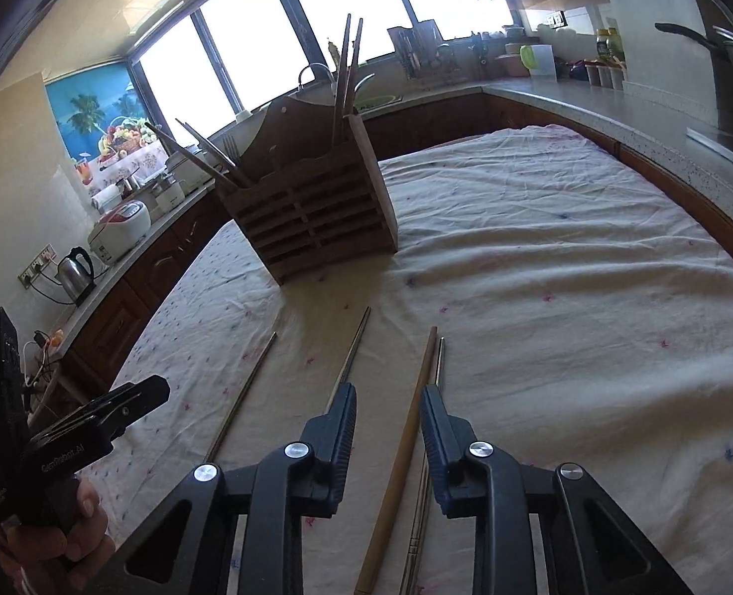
Query: What is the distance between the camera and the point at (547, 335)? In centimeters, please. Digits only.
Result: 16.2
Query: How distant is the point at (373, 512) from the point at (547, 335)? In centimeters, please. Digits only.
Result: 14.1
Query: Out of the point at (285, 415) and the point at (318, 233), which one is the farther away?
Result: point at (318, 233)
Query: I want to know how far the point at (624, 430) is from the camera. In centimeters, please. Digits only.
Result: 9.9
Query: How far off is the point at (624, 430) from the point at (285, 415)? In centimeters, please. Digits only.
Result: 20.4
Query: In this picture, how far from the camera is the point at (493, 369)? In centimeters, please. Digits only.
Result: 16.1
Query: If I drew a straight line from the point at (250, 299) to the point at (318, 233), how long would it be? In centimeters, please. Digits only.
Result: 11.3
